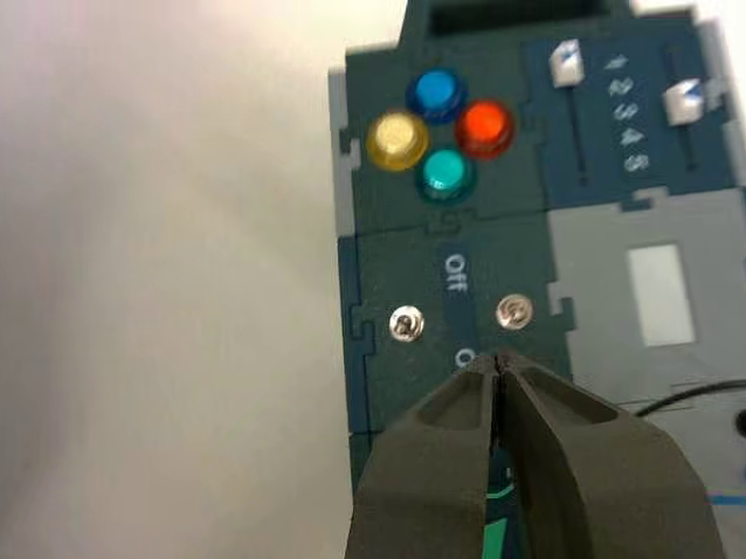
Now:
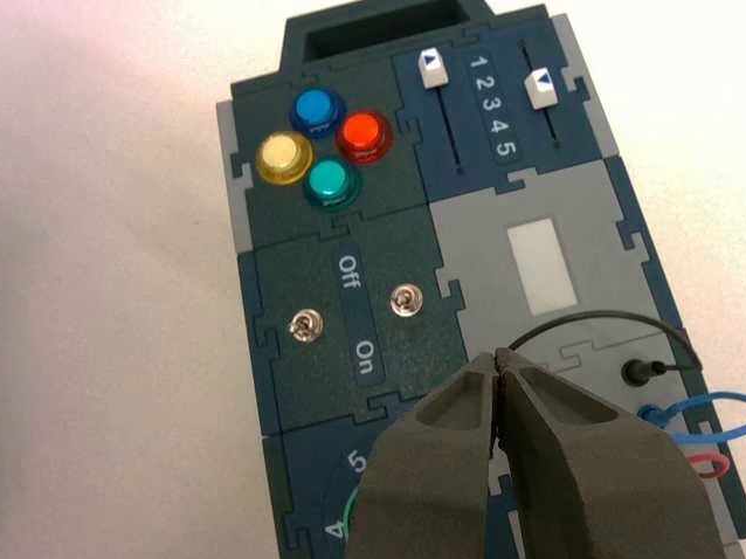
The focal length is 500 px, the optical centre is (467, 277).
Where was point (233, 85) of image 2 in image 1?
[348, 55]
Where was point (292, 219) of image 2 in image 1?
[400, 208]
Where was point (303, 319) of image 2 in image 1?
[403, 317]
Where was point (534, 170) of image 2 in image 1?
[664, 190]
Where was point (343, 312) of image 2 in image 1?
[445, 315]
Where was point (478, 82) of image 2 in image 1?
[614, 85]
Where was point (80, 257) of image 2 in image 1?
[158, 209]
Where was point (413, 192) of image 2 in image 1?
[531, 196]
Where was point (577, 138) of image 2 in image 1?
[714, 162]
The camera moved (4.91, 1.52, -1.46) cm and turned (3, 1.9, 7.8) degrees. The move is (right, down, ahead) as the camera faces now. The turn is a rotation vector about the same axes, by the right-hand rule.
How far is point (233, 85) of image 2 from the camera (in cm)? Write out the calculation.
In image 1: (348, 55)
Lens distortion: small
Without the rotation = (348, 55) rotated by (-3, -1.9, -7.8) degrees = (306, 103)
Parallax in x = 306 - 233 = 73 px
Pixels from centre = 306 - 467 = -161 px
Depth = (focal length * move right - pixels from centre * move ahead) / parallax = (500 * 4.91 - (-161) * (-1.46)) / 73 = (2455 - 235.06) / 73 = 2219.94 / 73 = 30.4 cm
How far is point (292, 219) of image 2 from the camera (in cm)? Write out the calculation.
In image 1: (400, 208)
Lens distortion: small
Without the rotation = (400, 208) rotated by (-3, -1.9, -7.8) degrees = (377, 245)
Parallax in x = 377 - 292 = 85 px
Pixels from centre = 377 - 467 = -90 px
Depth = (focal length * move right - pixels from centre * move ahead) / parallax = (500 * 4.91 - (-90) * (-1.46)) / 85 = (2455 - 131.4) / 85 = 2323.6 / 85 = 27.3 cm
